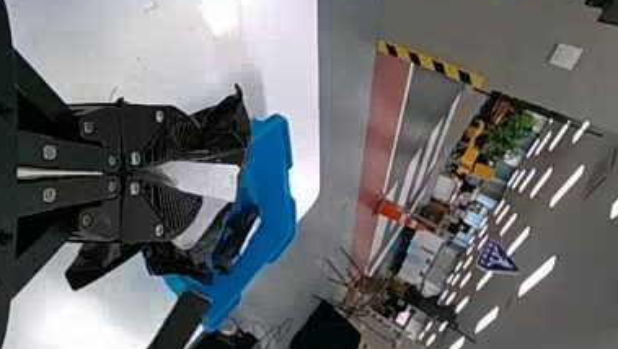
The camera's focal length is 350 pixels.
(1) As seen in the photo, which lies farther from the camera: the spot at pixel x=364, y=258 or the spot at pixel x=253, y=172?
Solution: spot at pixel x=364, y=258
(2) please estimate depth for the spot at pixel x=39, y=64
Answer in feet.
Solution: 0.9
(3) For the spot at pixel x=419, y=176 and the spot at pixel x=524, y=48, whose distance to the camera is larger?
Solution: spot at pixel x=419, y=176
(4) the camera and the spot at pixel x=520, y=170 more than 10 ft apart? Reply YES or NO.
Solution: YES.
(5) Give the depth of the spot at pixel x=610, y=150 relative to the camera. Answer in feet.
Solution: 16.9
